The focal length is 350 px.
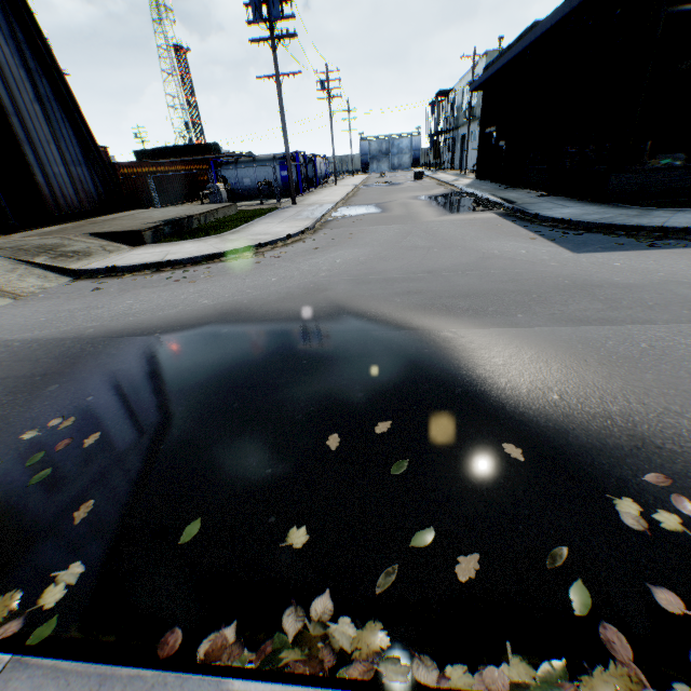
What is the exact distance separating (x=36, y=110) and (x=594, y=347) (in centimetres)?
2119

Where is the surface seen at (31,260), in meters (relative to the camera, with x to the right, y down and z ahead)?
(-8.25, -2.23, 9.09)

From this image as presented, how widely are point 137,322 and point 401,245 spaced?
663cm

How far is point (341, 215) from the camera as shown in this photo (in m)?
16.0

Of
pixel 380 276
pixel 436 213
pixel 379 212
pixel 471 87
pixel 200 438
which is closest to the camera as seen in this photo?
pixel 200 438

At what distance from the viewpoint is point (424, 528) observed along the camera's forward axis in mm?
2209

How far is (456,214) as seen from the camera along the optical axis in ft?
44.7

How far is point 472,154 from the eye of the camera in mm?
38312

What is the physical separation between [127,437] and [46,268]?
8.78 meters

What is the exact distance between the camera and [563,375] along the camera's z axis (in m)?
3.56

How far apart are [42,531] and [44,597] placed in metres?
0.56

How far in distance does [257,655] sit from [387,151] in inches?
3002

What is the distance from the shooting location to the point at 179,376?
13.6 feet

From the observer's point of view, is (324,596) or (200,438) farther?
(200,438)

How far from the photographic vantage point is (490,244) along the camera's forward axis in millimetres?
8781

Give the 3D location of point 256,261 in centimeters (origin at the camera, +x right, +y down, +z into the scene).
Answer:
(-233, -219, 903)

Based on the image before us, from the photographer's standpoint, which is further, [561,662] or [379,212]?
[379,212]

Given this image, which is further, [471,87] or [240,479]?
[471,87]

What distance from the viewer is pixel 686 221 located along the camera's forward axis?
8461 millimetres

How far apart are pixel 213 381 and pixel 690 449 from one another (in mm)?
4359

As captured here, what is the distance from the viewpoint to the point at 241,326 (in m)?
5.34

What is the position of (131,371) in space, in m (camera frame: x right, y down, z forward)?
(-2.68, 0.33, 4.33)

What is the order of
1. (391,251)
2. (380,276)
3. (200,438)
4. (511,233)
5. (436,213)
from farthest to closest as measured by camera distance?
(436,213) → (511,233) → (391,251) → (380,276) → (200,438)
